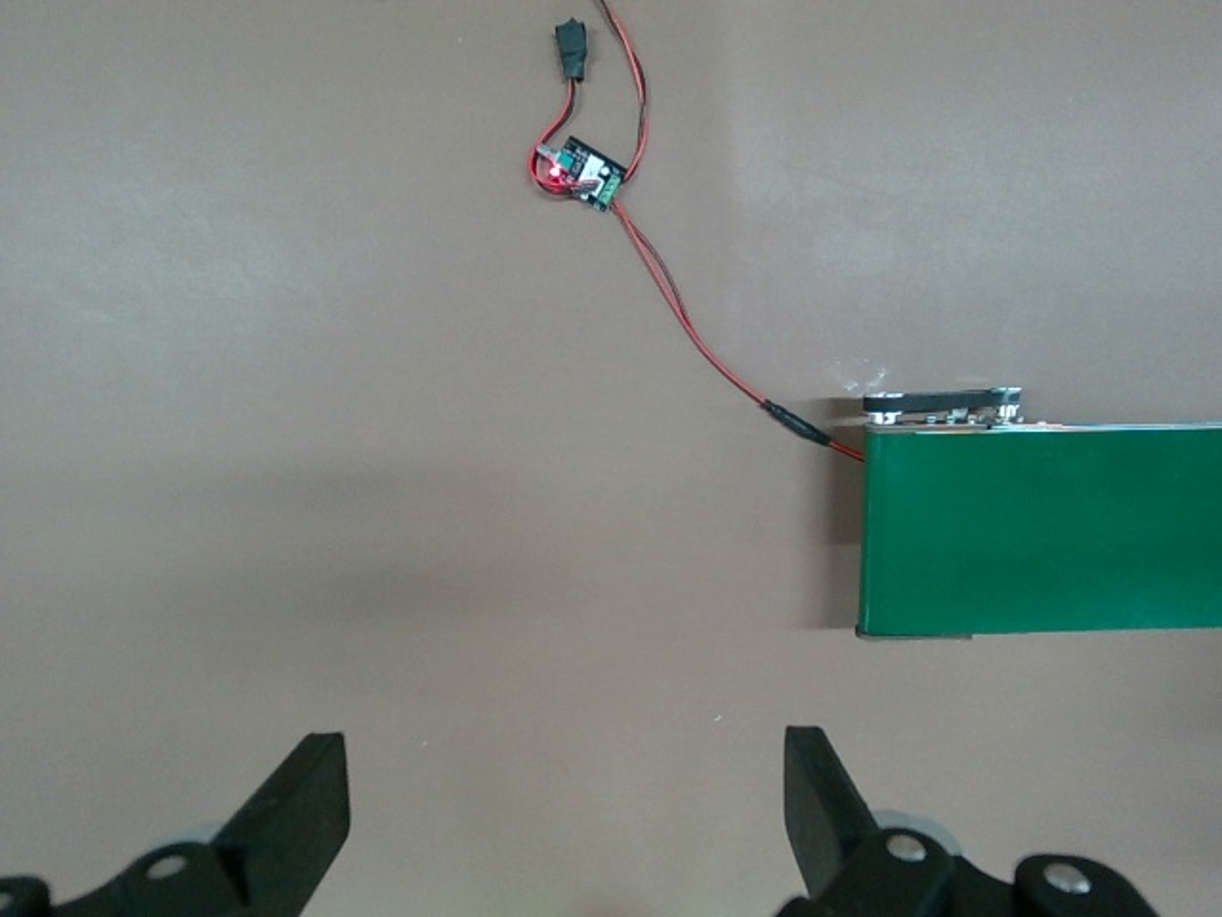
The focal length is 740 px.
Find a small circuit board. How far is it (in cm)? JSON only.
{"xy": [579, 161], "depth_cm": 53.5}
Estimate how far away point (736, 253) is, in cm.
55.6
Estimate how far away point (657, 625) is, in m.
0.610
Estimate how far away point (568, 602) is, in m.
0.607
